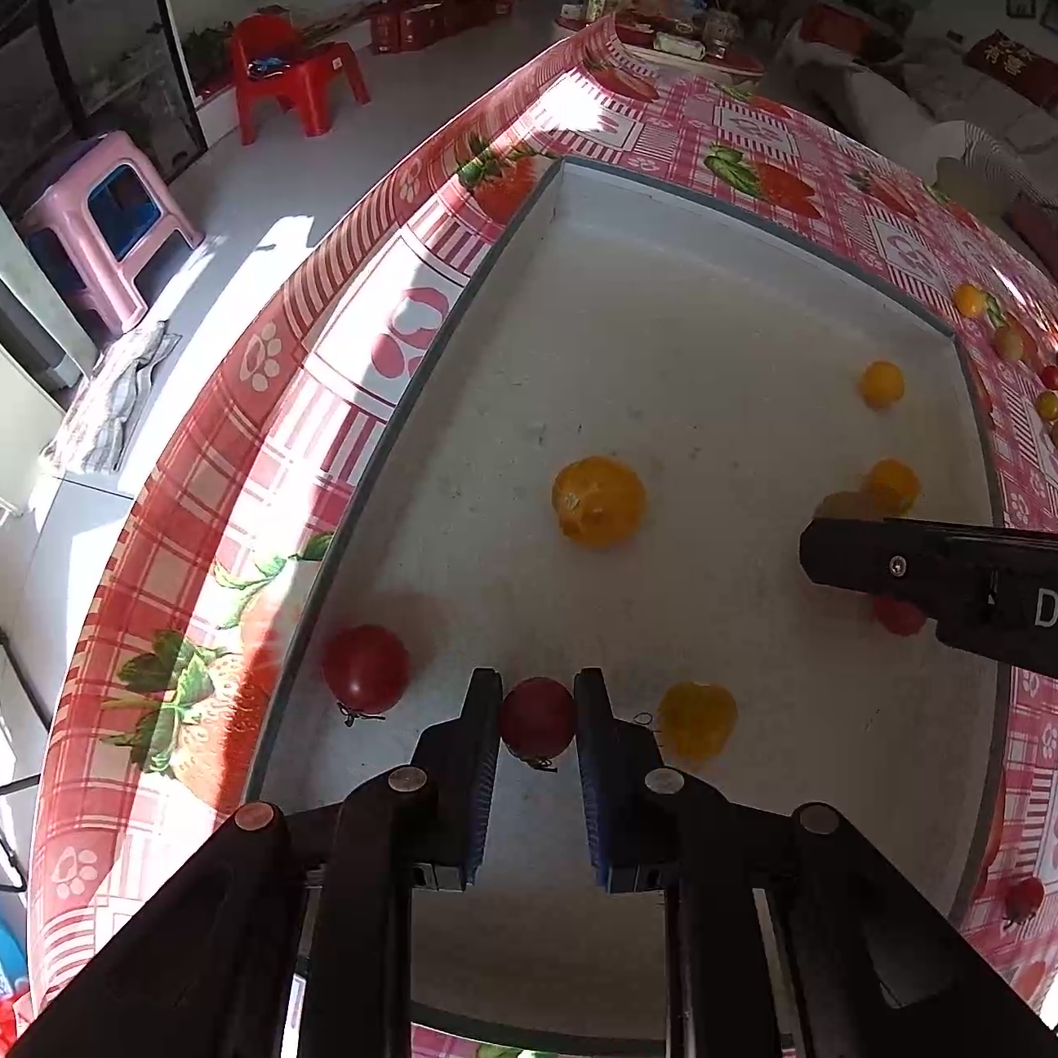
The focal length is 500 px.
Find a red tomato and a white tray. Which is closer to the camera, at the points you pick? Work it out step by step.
Red tomato: at (536, 720), depth ≈ 10.8 cm
White tray: at (698, 242), depth ≈ 18.7 cm
Depths: 10.8 < 18.7
Closer to the camera: red tomato
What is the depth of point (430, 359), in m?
0.13
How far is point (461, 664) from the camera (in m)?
0.13
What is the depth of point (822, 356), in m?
0.18
